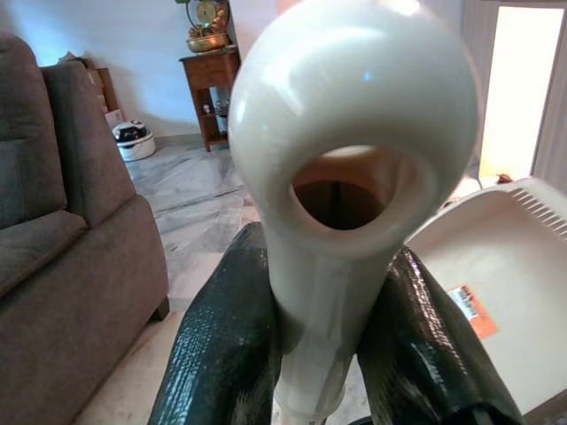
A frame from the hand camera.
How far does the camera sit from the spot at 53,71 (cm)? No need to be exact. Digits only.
83
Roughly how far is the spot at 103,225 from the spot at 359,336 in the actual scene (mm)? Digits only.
944
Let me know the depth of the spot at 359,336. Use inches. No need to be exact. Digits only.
3
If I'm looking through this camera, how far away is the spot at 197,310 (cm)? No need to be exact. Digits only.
6
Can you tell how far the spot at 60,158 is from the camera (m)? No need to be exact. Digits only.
0.84
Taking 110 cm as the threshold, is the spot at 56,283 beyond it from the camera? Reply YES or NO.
NO
